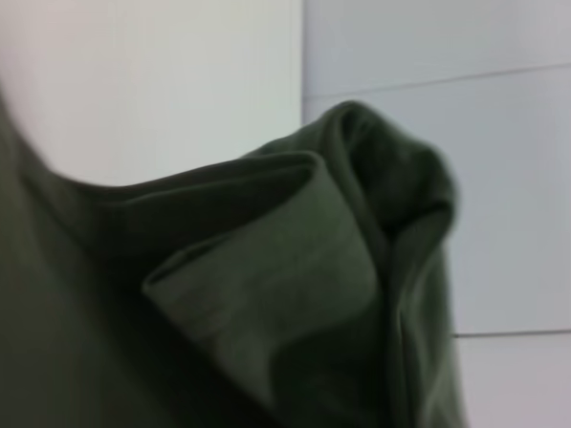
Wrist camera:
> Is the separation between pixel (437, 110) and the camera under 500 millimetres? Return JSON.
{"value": false}
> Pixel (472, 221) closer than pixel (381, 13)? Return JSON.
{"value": true}
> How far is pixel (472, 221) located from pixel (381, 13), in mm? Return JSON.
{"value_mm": 357}
